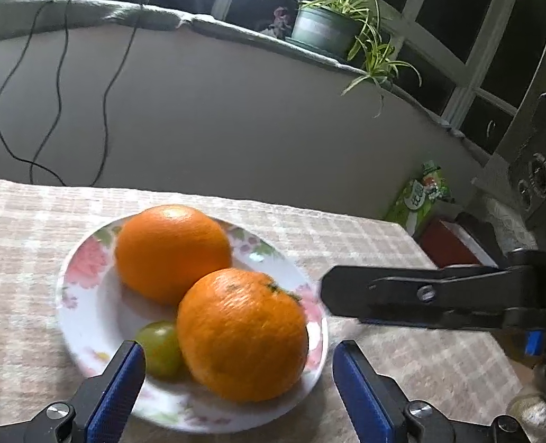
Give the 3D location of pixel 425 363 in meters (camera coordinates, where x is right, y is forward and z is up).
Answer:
(0.151, 0.268, -0.131)

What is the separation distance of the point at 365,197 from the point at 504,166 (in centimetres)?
62.1

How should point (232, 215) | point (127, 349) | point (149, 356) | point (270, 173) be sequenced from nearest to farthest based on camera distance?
1. point (127, 349)
2. point (149, 356)
3. point (232, 215)
4. point (270, 173)

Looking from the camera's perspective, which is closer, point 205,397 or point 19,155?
point 205,397

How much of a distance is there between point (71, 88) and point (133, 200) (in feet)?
0.99

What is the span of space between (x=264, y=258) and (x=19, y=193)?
0.25 m

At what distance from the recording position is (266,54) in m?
0.56

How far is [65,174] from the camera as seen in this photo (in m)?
0.52

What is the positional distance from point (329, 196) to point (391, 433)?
798 millimetres

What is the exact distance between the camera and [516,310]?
0.07 m

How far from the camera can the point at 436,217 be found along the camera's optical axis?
885 millimetres

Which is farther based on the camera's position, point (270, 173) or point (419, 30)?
point (419, 30)

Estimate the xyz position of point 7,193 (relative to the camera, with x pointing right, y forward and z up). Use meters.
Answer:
(-0.254, 0.238, 0.036)

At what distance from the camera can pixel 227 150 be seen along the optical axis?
0.65m

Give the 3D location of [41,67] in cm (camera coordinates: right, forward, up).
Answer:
(-35.9, 38.4, 26.4)

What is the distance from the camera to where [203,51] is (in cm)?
50.7

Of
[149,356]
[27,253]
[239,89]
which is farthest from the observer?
[239,89]

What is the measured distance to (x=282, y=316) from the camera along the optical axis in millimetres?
149

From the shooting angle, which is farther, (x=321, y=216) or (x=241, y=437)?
(x=321, y=216)

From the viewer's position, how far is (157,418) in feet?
0.40

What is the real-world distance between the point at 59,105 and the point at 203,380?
0.52 metres

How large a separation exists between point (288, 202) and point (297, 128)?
7.69 inches

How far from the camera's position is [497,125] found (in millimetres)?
1894
